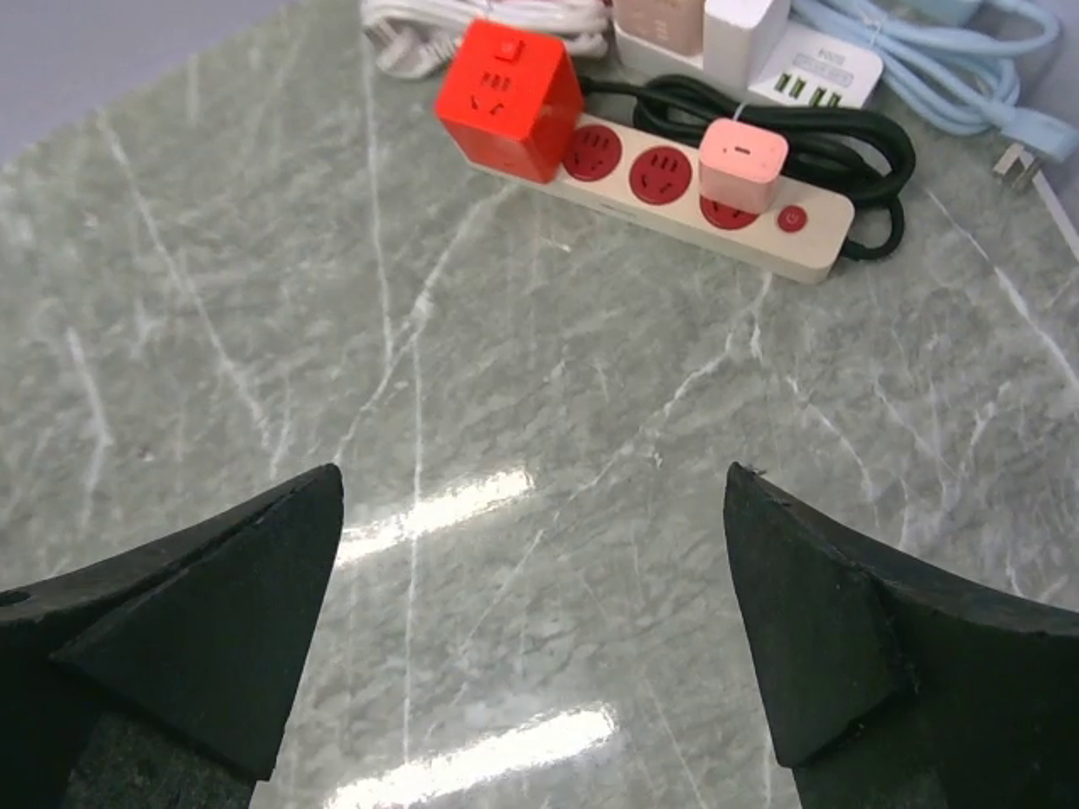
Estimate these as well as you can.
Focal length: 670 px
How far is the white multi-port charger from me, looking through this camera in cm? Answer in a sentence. Its depth is about 38.5 cm.
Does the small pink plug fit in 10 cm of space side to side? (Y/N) Y
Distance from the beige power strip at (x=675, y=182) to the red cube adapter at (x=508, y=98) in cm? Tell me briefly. Estimated: 10.8 cm.
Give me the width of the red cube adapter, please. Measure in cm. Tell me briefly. About 7.9 cm across.
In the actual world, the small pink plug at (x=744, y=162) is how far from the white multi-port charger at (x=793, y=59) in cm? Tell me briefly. Straight line: 9.8 cm.
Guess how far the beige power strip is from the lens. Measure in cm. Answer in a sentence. Its depth is about 39.1 cm.
